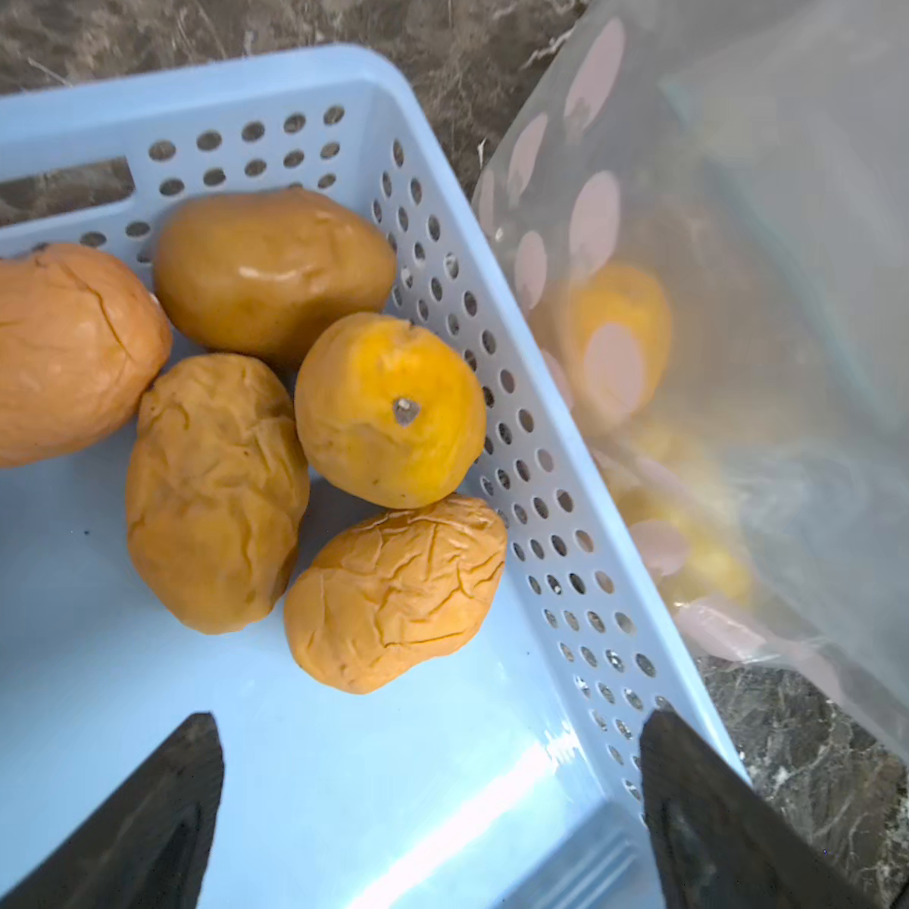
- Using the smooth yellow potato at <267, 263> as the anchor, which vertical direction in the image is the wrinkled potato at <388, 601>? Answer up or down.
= down
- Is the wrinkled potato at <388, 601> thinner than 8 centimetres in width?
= yes
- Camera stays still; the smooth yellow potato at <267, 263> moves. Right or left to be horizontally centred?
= right
